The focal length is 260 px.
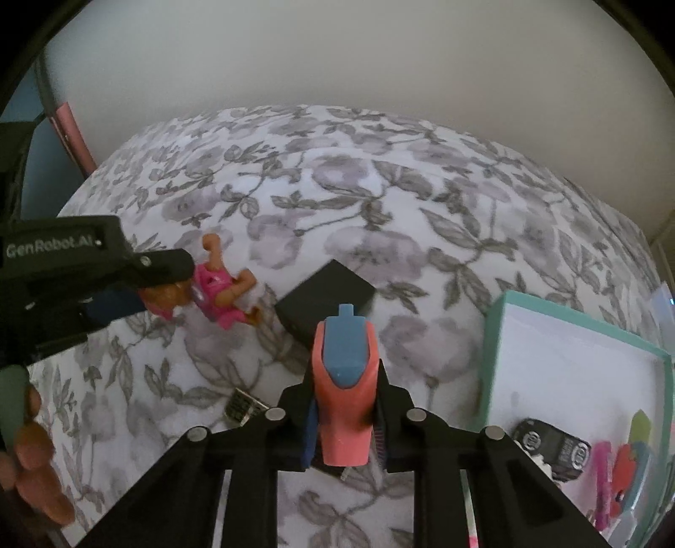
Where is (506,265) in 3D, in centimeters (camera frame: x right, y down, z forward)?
(14.0, -2.7, 18.8)

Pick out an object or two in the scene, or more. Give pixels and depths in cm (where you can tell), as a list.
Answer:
- black toy car (552,447)
- teal-rimmed white tray (493,337): 14.1 cm
- black box (329,295): 15.4 cm

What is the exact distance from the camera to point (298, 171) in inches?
9.27

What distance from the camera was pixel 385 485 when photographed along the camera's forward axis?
0.122 meters

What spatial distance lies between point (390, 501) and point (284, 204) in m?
0.252

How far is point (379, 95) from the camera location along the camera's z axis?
0.326 meters

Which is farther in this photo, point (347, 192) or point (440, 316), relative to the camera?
point (347, 192)

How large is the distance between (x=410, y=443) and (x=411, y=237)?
0.559 ft

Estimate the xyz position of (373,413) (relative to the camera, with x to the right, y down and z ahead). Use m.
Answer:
(0.012, 0.044, 0.090)

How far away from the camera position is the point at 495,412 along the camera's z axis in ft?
0.443

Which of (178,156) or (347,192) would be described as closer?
(347,192)

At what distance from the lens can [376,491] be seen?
12.1cm

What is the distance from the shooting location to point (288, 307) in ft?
0.488

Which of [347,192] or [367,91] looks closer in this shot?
[347,192]

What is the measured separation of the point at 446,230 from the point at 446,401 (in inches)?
5.52

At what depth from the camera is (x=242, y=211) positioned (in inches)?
9.08

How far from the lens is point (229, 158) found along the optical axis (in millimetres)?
288

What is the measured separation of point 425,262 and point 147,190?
0.387 m
